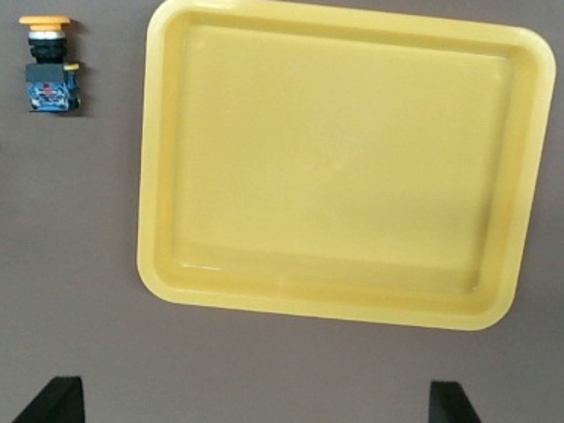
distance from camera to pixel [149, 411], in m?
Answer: About 0.587 meters
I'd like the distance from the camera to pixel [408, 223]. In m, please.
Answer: About 0.527 meters
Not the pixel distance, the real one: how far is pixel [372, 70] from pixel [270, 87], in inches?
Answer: About 3.5 inches
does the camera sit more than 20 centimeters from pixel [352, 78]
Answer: Yep
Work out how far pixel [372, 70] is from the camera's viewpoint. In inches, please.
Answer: About 19.4 inches
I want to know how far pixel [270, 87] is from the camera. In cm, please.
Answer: About 50.1 centimeters
